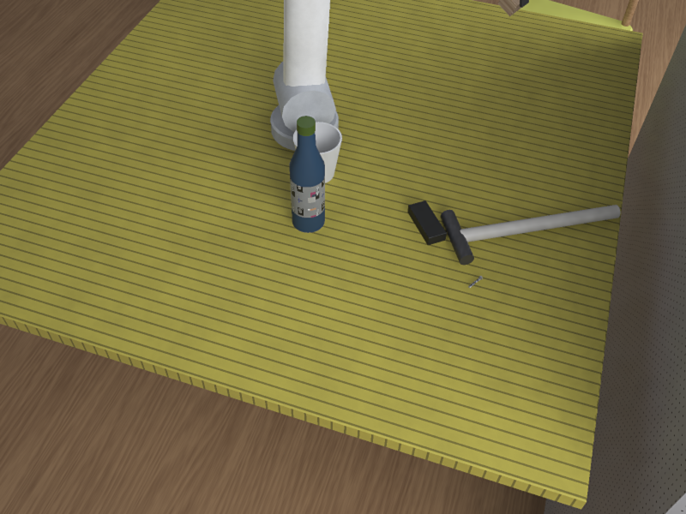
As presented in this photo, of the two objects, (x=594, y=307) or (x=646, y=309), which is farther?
(x=646, y=309)

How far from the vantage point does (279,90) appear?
4.546 ft

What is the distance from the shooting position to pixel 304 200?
1.240 metres

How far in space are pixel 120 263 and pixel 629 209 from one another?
122.0 centimetres

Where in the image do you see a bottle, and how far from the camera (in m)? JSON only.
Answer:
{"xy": [307, 179], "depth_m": 1.201}

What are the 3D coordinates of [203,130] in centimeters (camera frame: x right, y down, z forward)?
(-28.5, -25.9, 147.8)

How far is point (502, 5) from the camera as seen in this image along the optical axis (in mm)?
1357

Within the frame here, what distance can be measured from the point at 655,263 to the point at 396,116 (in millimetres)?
589

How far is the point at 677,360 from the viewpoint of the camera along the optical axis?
3.455ft

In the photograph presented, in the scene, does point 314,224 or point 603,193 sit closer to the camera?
point 314,224

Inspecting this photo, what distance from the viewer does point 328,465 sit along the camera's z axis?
6.226ft

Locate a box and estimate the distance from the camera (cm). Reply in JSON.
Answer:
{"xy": [426, 223], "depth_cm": 129.6}

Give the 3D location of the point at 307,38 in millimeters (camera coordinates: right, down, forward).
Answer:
(-63, -387, 1274)

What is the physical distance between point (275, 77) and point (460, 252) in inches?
20.13

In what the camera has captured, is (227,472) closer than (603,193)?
No

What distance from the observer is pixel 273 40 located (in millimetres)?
1687

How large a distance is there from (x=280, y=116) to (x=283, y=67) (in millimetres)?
102

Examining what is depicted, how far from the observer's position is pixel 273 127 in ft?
4.721

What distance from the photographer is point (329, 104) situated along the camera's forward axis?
1.375 metres
